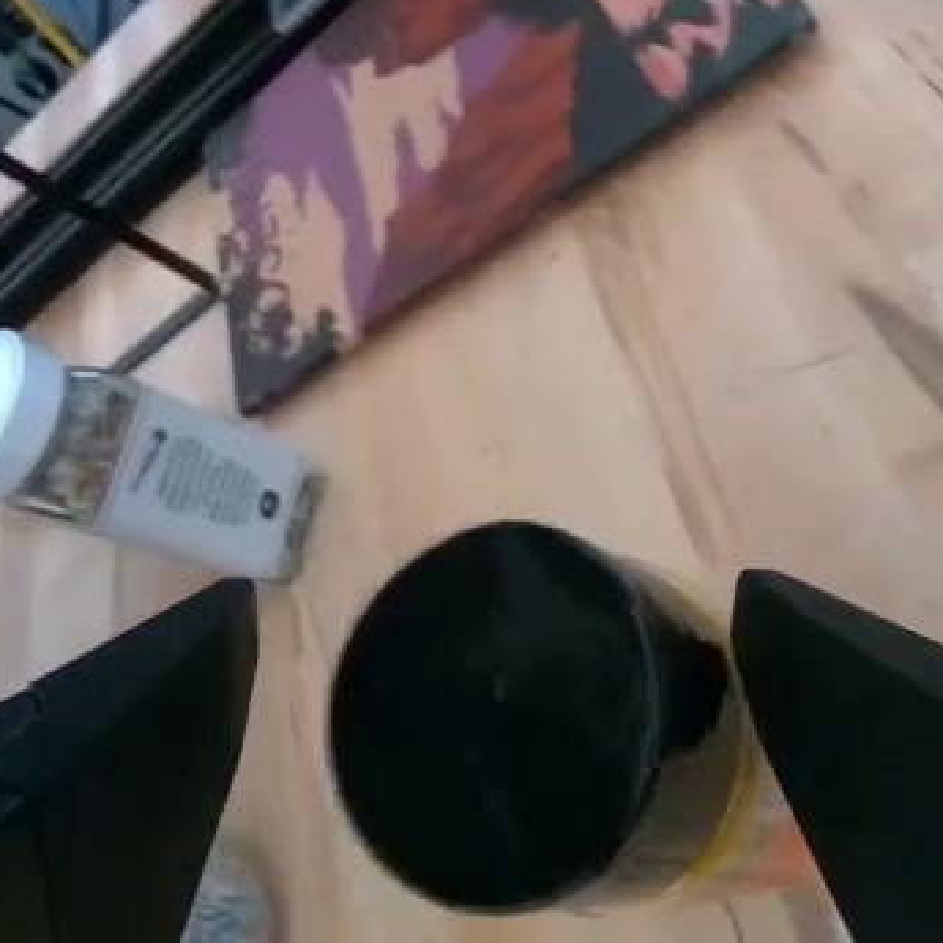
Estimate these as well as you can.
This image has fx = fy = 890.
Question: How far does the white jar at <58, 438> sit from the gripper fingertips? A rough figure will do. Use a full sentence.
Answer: The Euclidean distance from the gripper fingertips to the white jar at <58, 438> is 15cm.

